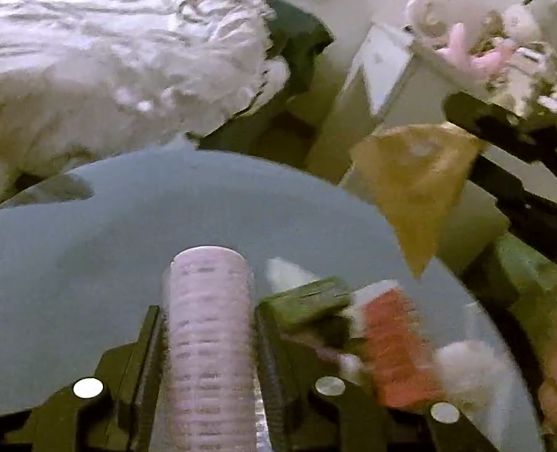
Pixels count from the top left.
<question>Depth reading at the crumpled white blanket seen at (2, 57)? A rough figure will do. Tell me briefly.</question>
<answer>Depth: 38 cm.</answer>
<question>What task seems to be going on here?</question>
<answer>A robot seems to be picking up and moving small items on a table.</answer>
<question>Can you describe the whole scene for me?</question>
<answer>A rounded blue-grey tabletop holds a cluster of small colourful items near the dark jaws of a gripper, with another dark arm holding a gold piece at the right. Behind the table are crumpled white bedding and a pale cabinet with soft toys on top. The picture is somewhat blurry.</answer>
<question>In terms of distance to the camera, which is greater: the round grey table seen at (20, 280) or the point seen at (306, 305)? Tell me briefly.</question>
<answer>The point seen at (306, 305).</answer>
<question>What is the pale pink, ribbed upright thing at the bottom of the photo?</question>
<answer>It is a pale pink cylinder with a ridged surface, but exactly what it is isn't clear.</answer>
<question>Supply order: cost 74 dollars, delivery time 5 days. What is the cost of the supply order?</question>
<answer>74 dollars</answer>
<question>nearer the camera? the pink tube seen at (211, 367) or the spot at pixel (417, 305)
Tell me briefly.</question>
<answer>Looks like the pink tube seen at (211, 367).</answer>
